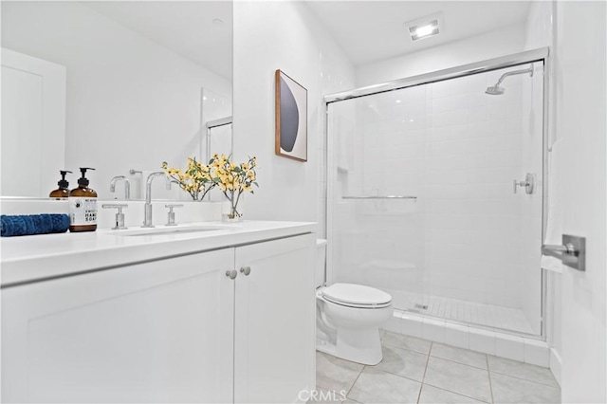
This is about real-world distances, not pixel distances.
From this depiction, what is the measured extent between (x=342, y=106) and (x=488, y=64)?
3.71ft

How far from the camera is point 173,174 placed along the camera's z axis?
1.36 metres

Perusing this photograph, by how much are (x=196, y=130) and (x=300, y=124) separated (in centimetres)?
91

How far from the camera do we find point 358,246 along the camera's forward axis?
2.77 metres

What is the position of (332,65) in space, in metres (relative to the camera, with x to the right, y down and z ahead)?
(0.27, -1.27, 2.78)

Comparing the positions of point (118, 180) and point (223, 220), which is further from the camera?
point (223, 220)

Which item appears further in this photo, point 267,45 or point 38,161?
point 267,45

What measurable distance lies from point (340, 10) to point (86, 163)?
2.22m

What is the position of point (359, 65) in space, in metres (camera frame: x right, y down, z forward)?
(0.62, -1.49, 3.25)

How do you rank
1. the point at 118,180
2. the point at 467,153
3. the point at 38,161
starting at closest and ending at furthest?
the point at 38,161 < the point at 118,180 < the point at 467,153

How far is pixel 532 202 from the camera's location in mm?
2082

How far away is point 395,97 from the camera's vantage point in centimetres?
271

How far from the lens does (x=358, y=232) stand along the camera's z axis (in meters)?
2.79

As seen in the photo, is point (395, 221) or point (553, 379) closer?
point (553, 379)

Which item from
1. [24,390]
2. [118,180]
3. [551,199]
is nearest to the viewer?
[24,390]

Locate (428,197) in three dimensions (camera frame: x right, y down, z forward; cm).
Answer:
(114, -4, 273)

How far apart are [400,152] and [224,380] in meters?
2.44

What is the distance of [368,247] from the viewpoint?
2.78 metres

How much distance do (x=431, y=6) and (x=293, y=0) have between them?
1.09 meters

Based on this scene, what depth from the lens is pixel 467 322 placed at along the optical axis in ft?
6.80

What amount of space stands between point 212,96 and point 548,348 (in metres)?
2.38

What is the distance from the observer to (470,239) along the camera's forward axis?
262 cm

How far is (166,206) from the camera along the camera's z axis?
1319 millimetres
